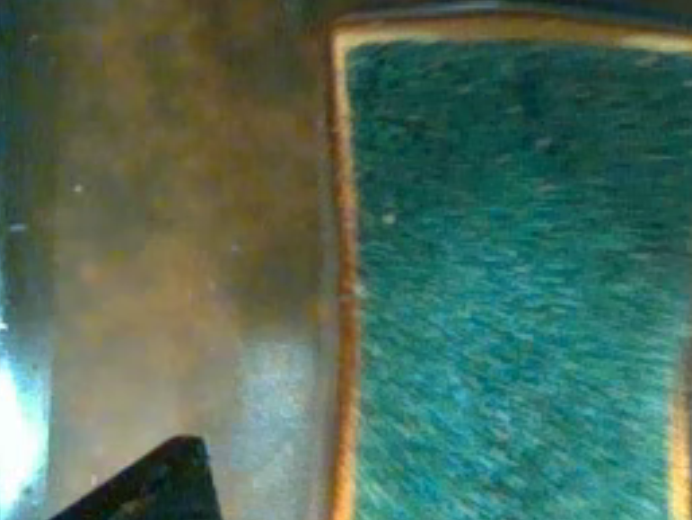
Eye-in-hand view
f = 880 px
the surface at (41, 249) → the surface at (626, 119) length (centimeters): 9.7
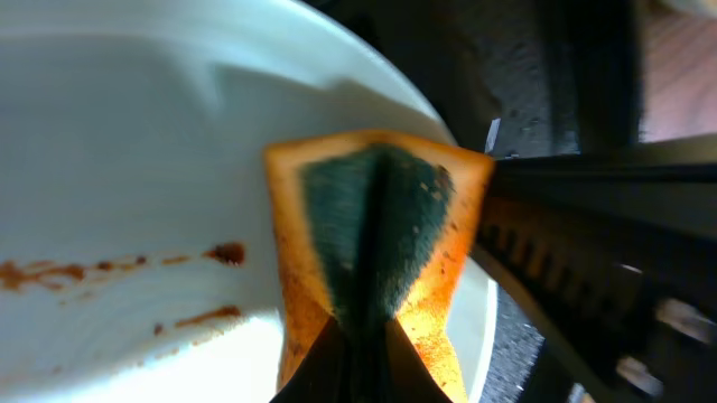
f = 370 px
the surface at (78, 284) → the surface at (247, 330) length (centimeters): 4.1
